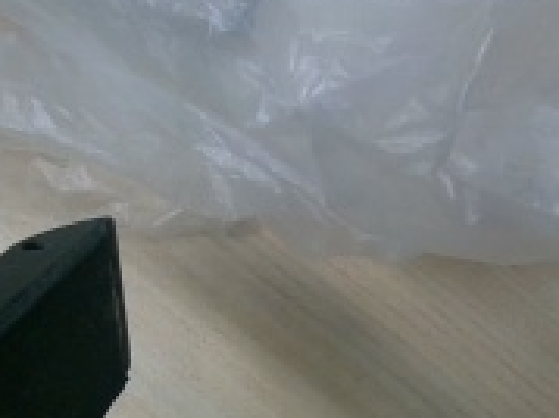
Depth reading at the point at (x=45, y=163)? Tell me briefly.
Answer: Looks like 0.133 metres.
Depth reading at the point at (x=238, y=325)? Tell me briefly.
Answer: Looks like 0.131 metres.
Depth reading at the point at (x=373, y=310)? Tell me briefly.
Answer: Looks like 0.128 metres.
